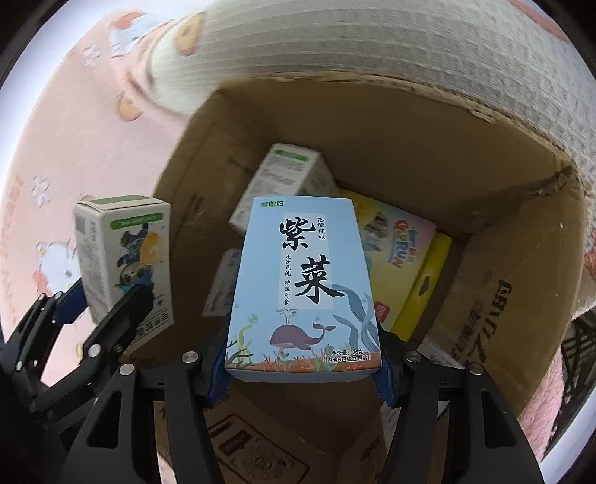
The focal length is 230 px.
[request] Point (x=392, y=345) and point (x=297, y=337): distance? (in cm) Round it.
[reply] Around 4 cm.
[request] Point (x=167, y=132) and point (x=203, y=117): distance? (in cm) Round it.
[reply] Around 17 cm.
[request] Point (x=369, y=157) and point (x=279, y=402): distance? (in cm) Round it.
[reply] Around 29 cm.
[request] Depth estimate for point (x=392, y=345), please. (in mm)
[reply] Around 87 mm.
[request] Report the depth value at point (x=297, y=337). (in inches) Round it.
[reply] Around 3 in.
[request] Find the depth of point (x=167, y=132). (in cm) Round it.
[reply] Around 26 cm.
